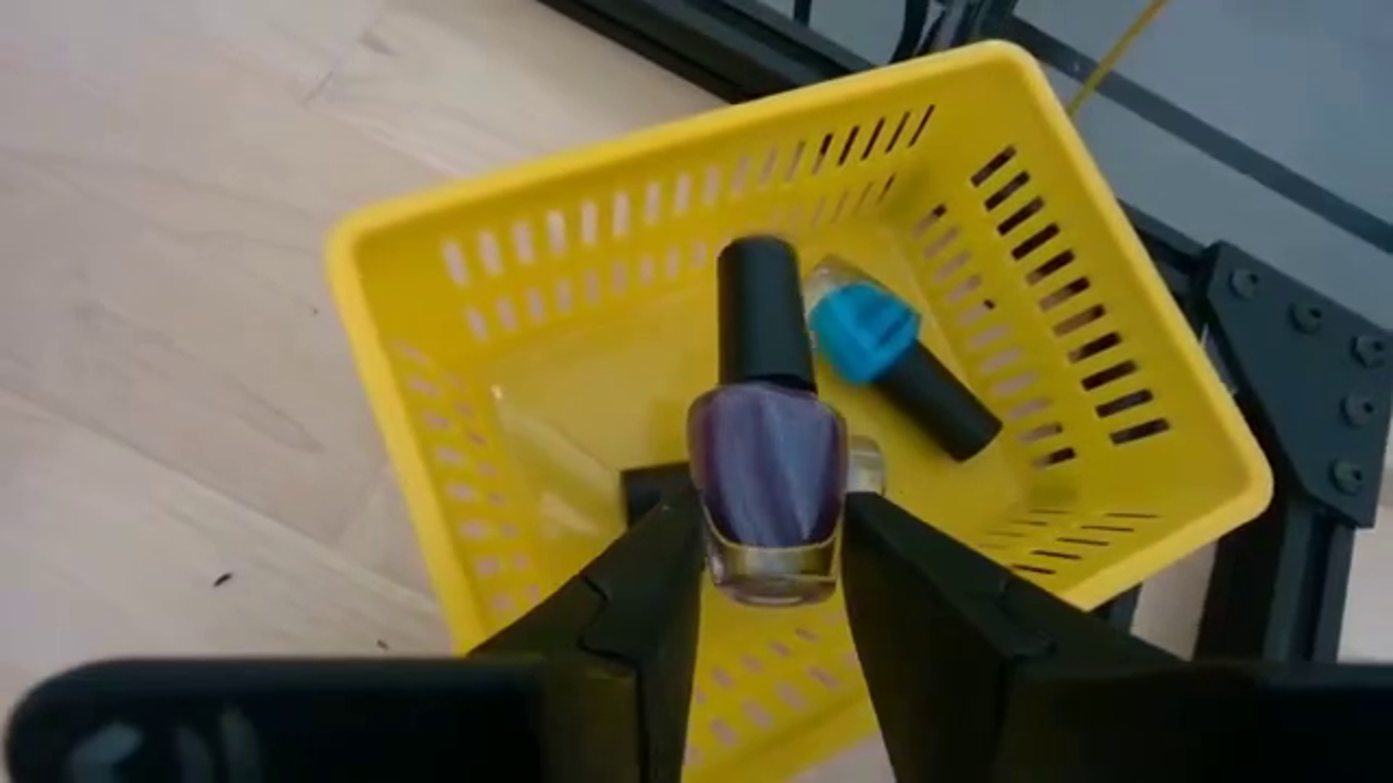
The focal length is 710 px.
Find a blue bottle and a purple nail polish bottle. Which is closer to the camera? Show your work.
Blue bottle: at (882, 357), depth ≈ 17.4 cm
Purple nail polish bottle: at (767, 483), depth ≈ 9.4 cm
Depths: 9.4 < 17.4
Closer to the camera: purple nail polish bottle
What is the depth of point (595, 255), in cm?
15.4
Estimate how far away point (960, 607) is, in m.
0.067
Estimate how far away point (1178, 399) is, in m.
0.145
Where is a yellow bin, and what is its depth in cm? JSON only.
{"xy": [569, 283], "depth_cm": 15.9}
